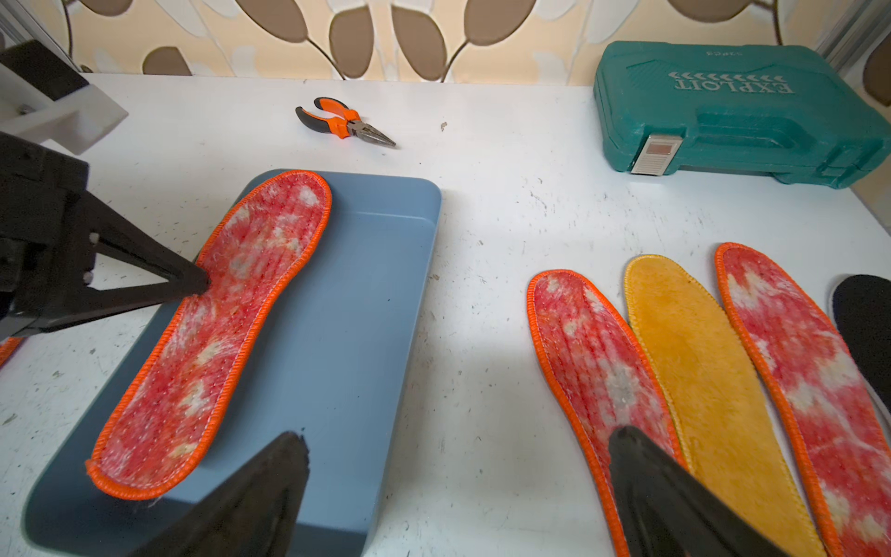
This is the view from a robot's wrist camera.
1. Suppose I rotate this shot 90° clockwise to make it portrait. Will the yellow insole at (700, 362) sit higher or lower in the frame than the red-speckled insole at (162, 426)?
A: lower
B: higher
A
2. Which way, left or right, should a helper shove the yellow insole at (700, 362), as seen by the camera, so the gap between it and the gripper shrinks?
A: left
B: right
A
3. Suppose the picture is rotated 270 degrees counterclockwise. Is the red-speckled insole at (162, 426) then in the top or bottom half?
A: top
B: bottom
A
